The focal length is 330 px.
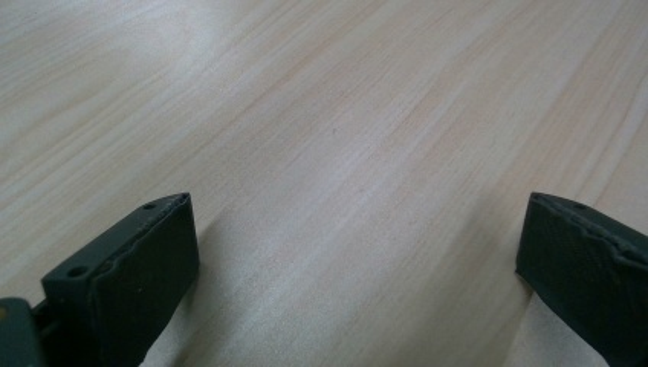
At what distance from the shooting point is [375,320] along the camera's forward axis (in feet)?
0.307

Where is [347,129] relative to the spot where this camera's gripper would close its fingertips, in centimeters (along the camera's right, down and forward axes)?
(-0.1, -2.7, 1.0)

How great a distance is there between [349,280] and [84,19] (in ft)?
0.543

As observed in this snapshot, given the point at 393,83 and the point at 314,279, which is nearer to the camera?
the point at 314,279

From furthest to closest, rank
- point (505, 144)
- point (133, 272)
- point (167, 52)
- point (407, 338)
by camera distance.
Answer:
point (167, 52), point (505, 144), point (407, 338), point (133, 272)

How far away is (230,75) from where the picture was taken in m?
0.135

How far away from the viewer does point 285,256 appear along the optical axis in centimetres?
10.2

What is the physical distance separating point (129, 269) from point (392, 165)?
85 millimetres

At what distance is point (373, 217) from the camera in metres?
0.107

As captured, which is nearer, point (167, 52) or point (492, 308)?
point (492, 308)

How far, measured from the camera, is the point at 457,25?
0.146 metres

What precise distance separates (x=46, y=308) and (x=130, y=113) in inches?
3.62

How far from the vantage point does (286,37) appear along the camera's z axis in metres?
0.145

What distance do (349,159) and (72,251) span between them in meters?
0.093

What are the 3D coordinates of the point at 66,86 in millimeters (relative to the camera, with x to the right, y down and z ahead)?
(-104, -39, 133)

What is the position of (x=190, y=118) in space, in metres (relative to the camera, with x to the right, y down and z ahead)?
(-0.050, -0.024, 0.126)

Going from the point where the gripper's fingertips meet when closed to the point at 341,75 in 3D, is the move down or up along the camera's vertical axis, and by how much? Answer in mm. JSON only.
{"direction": "up", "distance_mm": 50}

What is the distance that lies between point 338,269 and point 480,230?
0.155ft

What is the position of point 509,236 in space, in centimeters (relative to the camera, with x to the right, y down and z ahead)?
(5.9, 1.7, 10.4)

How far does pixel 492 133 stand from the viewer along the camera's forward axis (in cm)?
12.1

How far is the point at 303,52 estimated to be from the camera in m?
0.140

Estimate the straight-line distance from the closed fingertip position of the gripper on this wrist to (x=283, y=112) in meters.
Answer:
0.045

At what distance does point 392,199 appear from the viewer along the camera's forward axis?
11.0 cm

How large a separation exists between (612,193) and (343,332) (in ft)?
0.330

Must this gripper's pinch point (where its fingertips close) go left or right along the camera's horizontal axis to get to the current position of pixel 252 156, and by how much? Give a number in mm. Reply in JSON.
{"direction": "left", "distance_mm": 35}

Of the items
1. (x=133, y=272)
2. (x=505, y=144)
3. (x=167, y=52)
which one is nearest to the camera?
(x=133, y=272)

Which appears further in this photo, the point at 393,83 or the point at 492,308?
the point at 393,83
